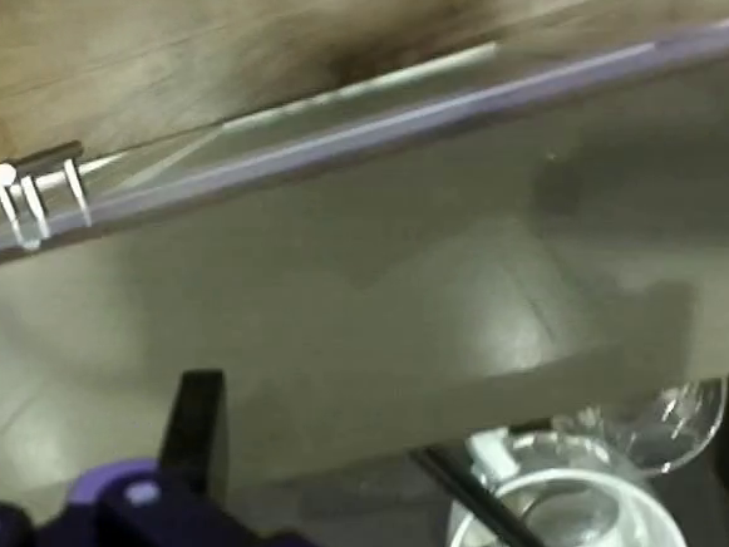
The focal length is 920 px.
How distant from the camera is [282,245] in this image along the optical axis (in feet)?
0.912

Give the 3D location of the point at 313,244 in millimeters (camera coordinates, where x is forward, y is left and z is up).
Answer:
(278, 16, 9)

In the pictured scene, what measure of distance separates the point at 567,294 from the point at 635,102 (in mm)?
58

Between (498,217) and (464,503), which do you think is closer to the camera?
(498,217)

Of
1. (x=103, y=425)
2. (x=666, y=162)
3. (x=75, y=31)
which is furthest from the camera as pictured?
(x=75, y=31)

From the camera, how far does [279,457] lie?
29.7 centimetres

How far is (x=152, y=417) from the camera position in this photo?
293mm

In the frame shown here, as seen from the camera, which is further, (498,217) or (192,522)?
(498,217)

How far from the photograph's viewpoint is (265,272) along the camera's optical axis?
11.03 inches

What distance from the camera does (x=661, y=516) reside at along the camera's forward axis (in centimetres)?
43.8

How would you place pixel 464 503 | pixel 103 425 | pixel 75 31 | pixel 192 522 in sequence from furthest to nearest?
pixel 75 31
pixel 464 503
pixel 103 425
pixel 192 522

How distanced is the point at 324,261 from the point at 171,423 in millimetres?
147

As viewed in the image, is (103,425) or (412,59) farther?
(412,59)

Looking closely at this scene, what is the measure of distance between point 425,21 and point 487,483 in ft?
3.399

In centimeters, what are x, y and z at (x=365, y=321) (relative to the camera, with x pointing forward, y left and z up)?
(28.4, 0.0, -1.5)

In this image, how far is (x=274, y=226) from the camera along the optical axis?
10.87 inches

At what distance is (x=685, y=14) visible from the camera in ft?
4.473

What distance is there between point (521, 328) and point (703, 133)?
7.5 centimetres

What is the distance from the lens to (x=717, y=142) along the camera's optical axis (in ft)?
0.886

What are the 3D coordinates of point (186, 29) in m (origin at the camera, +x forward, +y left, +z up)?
(1.345, 0.261, 0.354)

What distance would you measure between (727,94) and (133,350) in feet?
0.624

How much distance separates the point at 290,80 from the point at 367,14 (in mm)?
145

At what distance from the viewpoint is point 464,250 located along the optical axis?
0.278 metres
